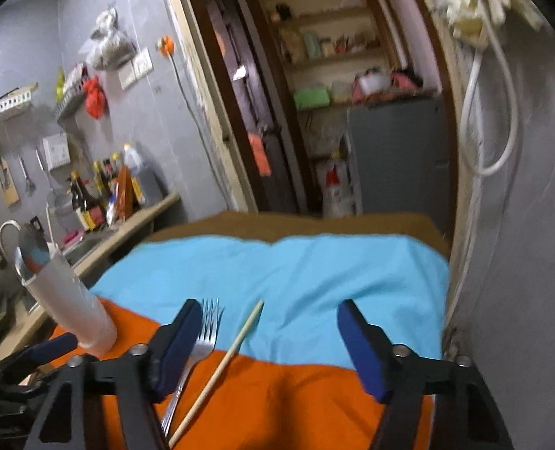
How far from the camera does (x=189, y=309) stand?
0.313 feet

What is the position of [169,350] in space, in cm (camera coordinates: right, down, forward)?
(-3.8, 4.4, 6.9)

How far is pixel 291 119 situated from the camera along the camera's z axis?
1731mm

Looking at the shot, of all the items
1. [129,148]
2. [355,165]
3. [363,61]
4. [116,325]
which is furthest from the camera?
[363,61]

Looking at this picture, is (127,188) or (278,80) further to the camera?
(278,80)

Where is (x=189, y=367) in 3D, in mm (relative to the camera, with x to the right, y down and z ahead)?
(-80, 131, 179)

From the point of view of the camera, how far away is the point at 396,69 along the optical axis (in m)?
1.262

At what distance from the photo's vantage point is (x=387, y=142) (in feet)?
2.784

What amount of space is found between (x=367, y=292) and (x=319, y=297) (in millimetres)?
45

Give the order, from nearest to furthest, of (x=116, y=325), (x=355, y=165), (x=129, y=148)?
(x=116, y=325), (x=129, y=148), (x=355, y=165)

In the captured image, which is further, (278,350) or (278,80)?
(278,80)

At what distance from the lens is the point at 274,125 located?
127.7 centimetres

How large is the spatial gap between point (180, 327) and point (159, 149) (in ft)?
2.690

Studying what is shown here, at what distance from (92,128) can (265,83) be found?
93.8 cm

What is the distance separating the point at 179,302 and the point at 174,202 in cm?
66.9

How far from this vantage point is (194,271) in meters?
0.294

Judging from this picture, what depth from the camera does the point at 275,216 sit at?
1.280 ft

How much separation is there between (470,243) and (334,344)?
69.0 centimetres

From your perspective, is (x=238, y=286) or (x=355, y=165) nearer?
(x=238, y=286)

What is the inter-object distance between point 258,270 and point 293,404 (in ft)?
0.506

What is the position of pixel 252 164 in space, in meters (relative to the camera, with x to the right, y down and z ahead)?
(-0.085, -0.213, 0.808)

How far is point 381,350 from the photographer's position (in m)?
0.071

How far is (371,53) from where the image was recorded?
136.8cm
